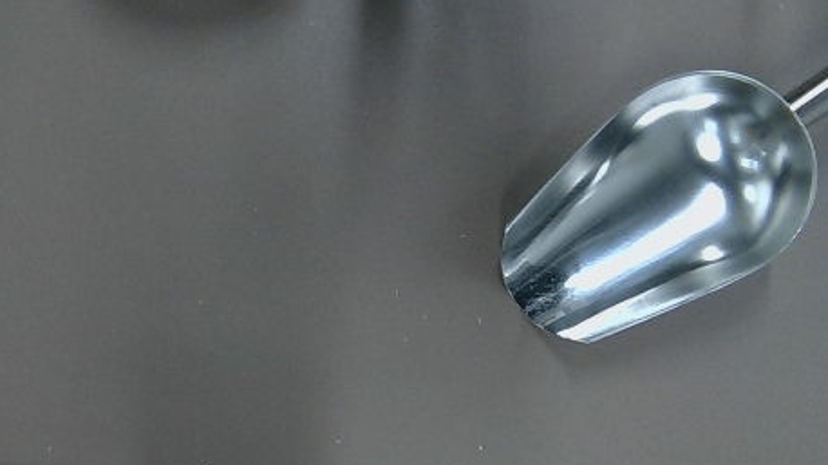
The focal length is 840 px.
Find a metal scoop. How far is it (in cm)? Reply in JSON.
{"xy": [687, 192], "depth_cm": 39.4}
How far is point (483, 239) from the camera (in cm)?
42.2
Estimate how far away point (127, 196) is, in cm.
43.1
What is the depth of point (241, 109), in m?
0.43
